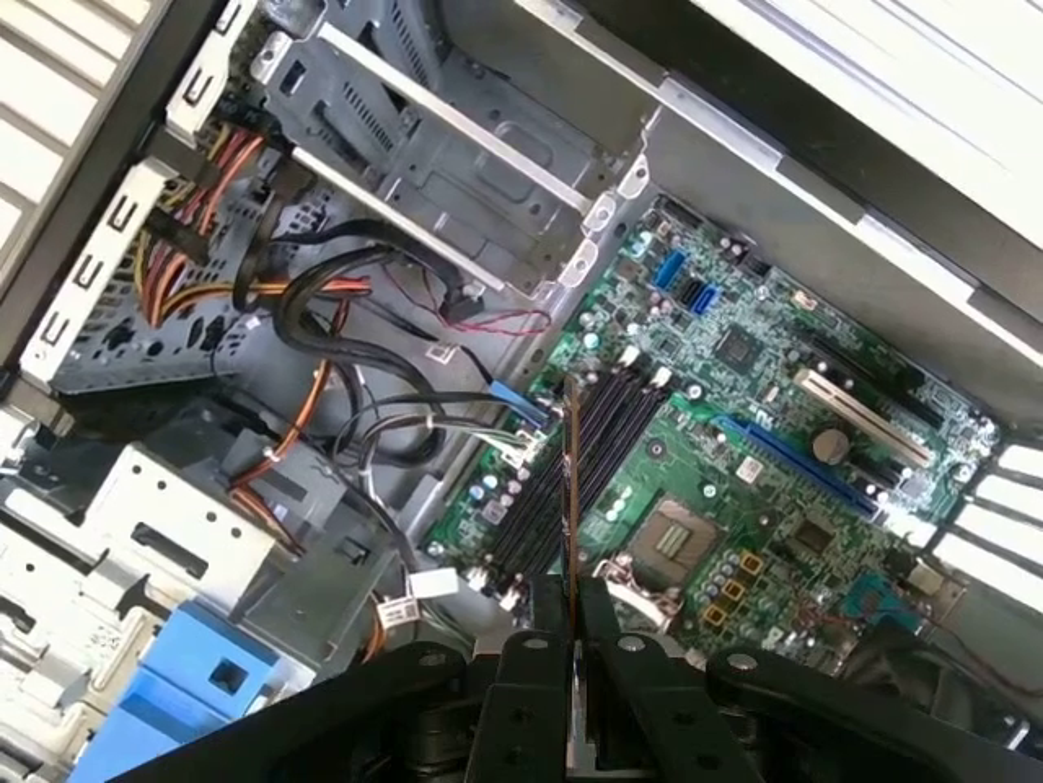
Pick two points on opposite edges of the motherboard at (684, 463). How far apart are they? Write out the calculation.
Physical size: about 24.1 cm
Opposite edges: (543, 368), (916, 620)
Size in the image = sqrt((916 - 543)^2 + (620 - 368)^2) = 450 px
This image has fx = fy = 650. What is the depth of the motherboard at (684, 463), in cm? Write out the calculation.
Distance = focal length * physical size / size in the image = 650 * 24.1 / 450 = 34.8 cm
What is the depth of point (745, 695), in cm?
10.2
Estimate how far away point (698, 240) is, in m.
0.352
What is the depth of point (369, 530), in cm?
35.3
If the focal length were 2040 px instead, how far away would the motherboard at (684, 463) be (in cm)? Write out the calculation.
Distance = focal length * physical size / size in the image = 2040 * 24.1 / 450 = 109.3 cm
